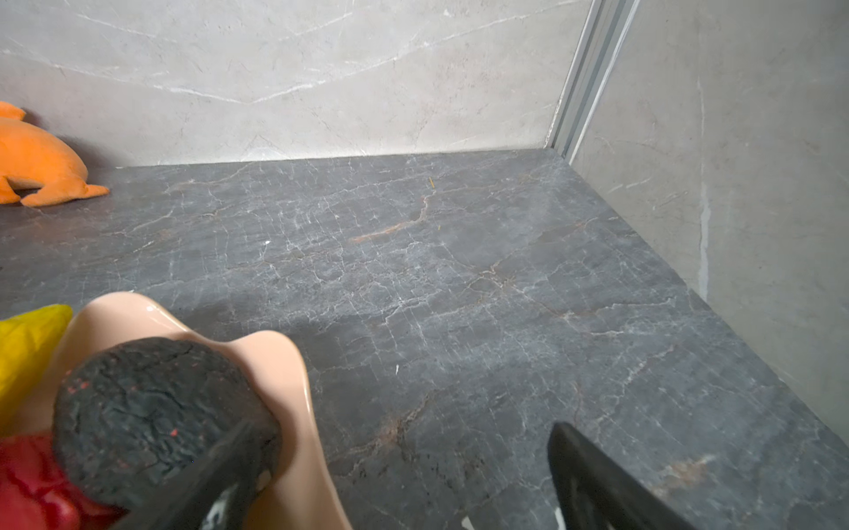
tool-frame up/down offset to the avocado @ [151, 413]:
0.1 cm up
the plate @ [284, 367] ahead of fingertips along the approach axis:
3.7 cm
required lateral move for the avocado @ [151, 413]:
left
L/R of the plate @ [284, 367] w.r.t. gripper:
left
